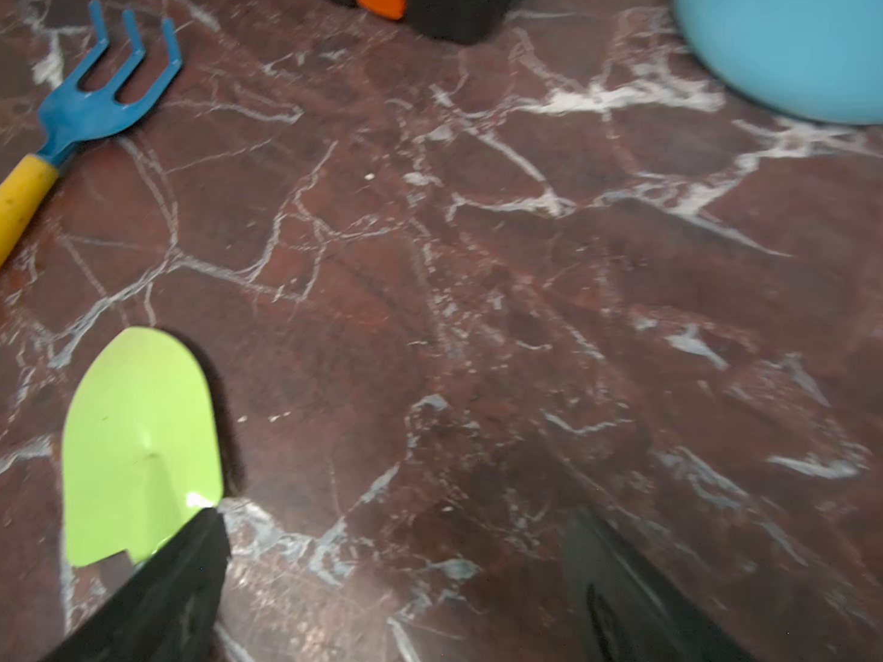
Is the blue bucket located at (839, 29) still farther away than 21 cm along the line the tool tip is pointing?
No
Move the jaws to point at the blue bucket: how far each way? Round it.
Roughly 19 cm to the right and 11 cm up.
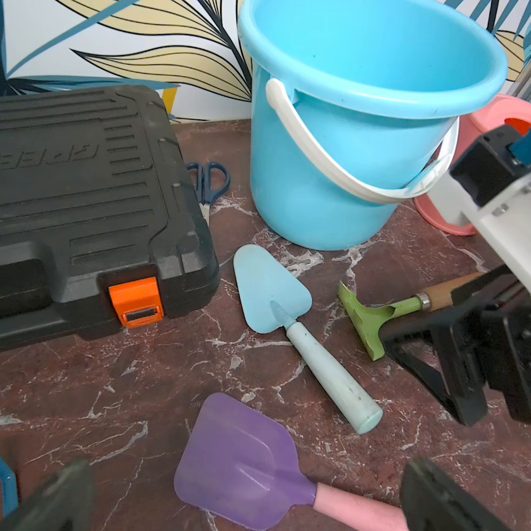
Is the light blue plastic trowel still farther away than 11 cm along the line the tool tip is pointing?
Yes
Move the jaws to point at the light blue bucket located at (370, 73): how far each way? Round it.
Roughly 14 cm to the right and 12 cm up.
